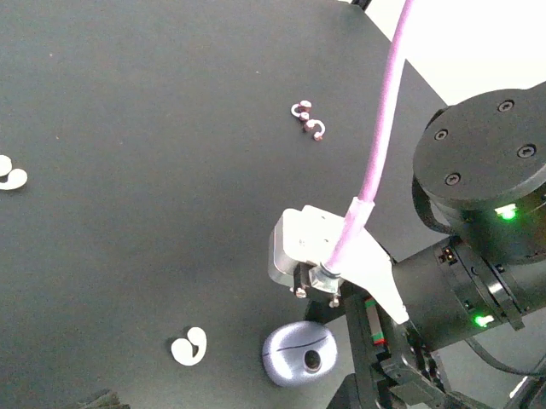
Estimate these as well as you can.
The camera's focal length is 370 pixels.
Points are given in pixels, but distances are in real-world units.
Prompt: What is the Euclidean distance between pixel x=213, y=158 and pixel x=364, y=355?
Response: 0.266 m

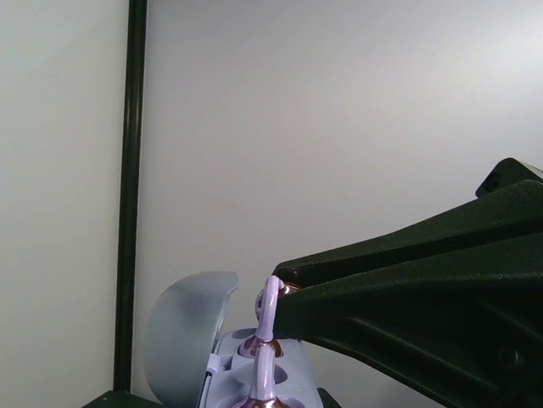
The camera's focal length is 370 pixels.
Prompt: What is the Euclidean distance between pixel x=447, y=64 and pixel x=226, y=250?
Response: 0.539 m

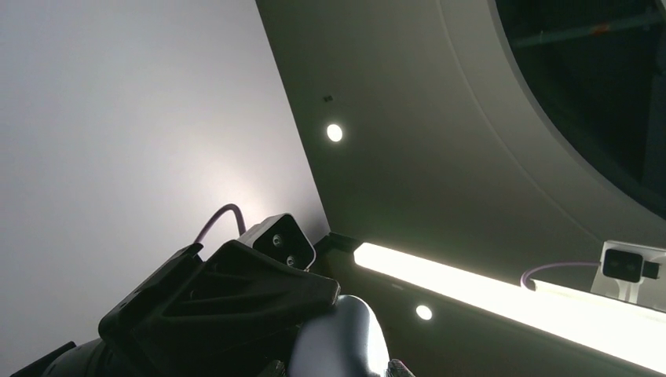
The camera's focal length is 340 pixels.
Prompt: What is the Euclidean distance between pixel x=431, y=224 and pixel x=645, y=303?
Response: 1.798 m

